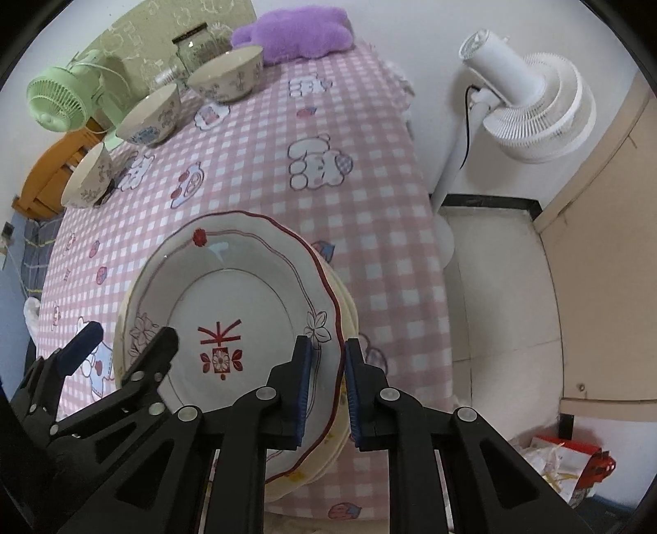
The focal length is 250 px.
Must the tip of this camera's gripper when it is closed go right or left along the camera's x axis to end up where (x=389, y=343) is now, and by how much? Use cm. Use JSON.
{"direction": "right", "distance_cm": 4.4}

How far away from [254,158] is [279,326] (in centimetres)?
20.0

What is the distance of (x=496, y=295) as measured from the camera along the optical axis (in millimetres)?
862

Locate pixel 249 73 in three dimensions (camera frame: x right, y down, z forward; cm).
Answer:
(-10.6, -28.4, 24.7)

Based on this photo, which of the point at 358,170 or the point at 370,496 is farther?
the point at 358,170

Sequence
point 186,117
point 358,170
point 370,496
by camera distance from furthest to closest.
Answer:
point 186,117 → point 358,170 → point 370,496

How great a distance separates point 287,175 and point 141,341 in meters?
0.20

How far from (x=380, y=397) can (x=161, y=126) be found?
16.44 inches

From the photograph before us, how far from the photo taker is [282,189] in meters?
0.23

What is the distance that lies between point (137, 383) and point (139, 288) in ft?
0.26

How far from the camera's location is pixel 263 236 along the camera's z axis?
13.7 centimetres

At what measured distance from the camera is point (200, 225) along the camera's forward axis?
14.7cm

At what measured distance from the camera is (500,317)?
835 mm

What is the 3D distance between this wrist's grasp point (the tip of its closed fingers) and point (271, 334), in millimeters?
35

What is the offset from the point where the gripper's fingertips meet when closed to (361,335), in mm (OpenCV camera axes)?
(24, 2, 48)

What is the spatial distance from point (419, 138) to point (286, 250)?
0.71 metres

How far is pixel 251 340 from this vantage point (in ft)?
0.47

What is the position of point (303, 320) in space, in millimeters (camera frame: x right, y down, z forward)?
(-12, 20, 131)

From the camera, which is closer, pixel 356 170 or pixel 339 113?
pixel 356 170

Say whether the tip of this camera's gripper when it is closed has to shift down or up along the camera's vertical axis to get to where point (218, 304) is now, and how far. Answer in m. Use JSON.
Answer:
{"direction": "up", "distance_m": 0.022}

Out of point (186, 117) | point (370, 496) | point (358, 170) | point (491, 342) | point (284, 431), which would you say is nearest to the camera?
point (284, 431)

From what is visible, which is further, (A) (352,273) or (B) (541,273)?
(B) (541,273)

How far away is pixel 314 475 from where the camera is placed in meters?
0.10

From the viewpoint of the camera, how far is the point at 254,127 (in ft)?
0.88

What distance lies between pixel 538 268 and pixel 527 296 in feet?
0.51

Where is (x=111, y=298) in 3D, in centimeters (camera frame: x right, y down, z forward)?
(-26.3, 2.0, 22.6)

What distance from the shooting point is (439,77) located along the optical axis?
0.42 m
